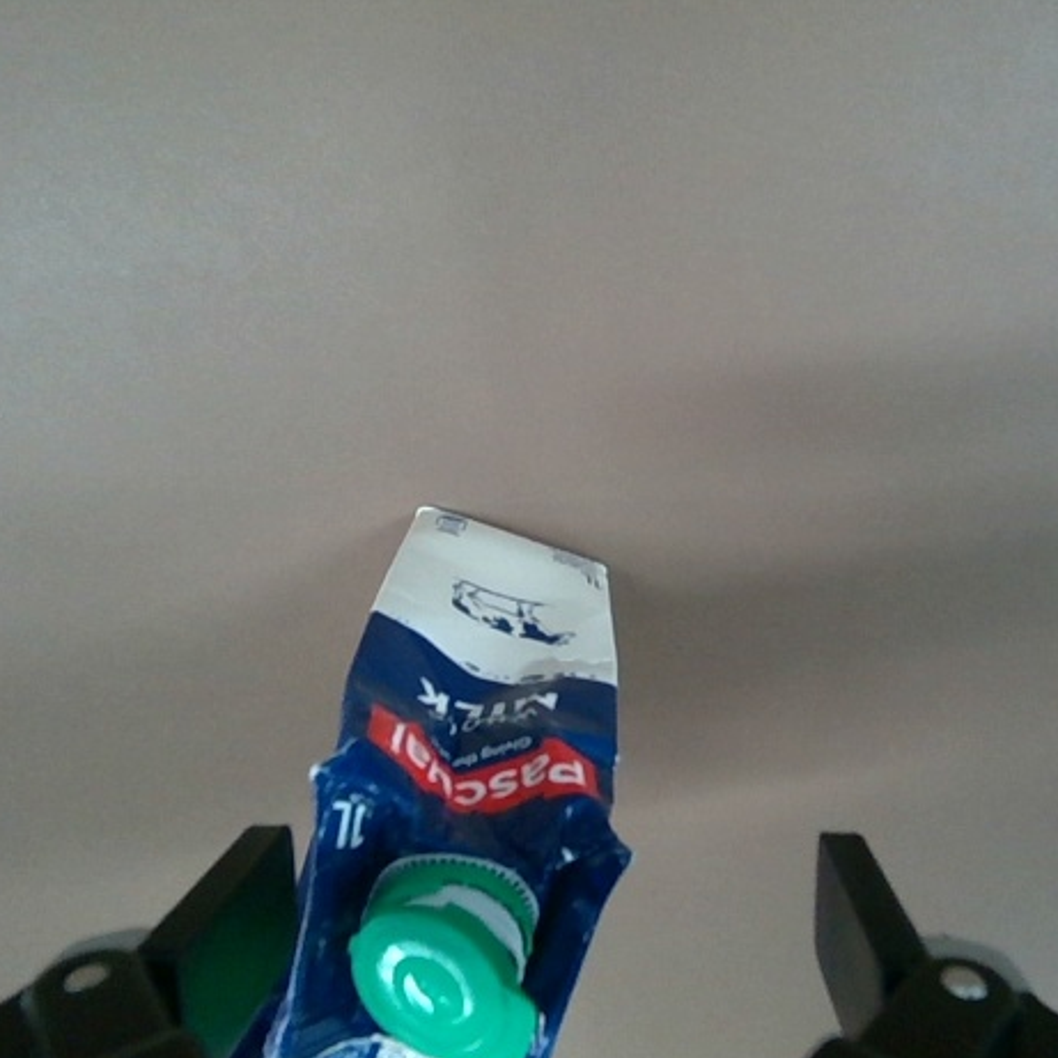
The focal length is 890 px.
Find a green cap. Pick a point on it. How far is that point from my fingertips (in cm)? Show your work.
Where the fingertips would meet: at (564, 854), depth ≈ 16.4 cm
Green cap: at (441, 946), depth ≈ 14.7 cm
Ahead = object depth - fingertip depth = 14.7 - 16.4 = -1.7 cm
Right of the fingertips ≈ -1.9 cm
Down from the fingertips ≈ 0.9 cm
Straight-line distance = √(ahead² + right² + down²) = √((-1.7)² + (-1.9)² + 0.9²) = 2.7 cm
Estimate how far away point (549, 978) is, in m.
0.163
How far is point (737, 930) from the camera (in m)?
0.392
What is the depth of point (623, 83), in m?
0.298
